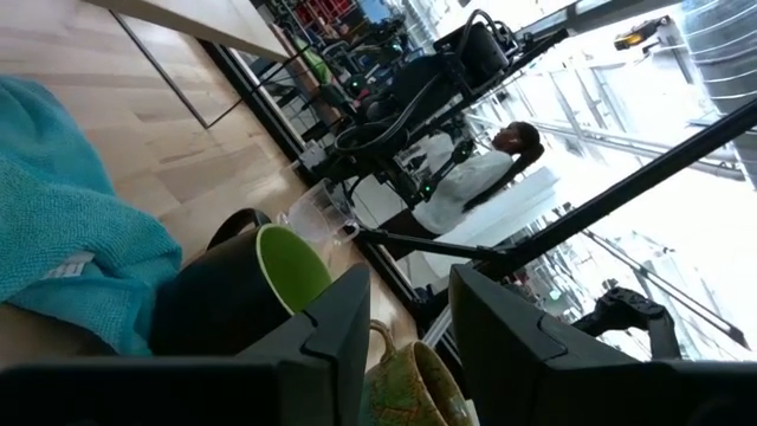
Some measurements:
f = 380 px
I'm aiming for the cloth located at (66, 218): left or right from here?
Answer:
Left for the cloth located at (66, 218).
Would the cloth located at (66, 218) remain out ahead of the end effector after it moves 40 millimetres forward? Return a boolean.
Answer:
True
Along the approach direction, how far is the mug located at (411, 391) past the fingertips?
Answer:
15 centimetres ahead.
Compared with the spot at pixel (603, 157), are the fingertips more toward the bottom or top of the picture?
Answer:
The fingertips are nearer the bottom of the picture than the spot at pixel (603, 157).
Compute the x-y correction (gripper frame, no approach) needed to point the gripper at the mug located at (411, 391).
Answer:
Move 1 centimetre to the right and 19 centimetres down.
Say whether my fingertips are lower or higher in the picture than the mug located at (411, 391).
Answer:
The fingertips are higher in the picture.
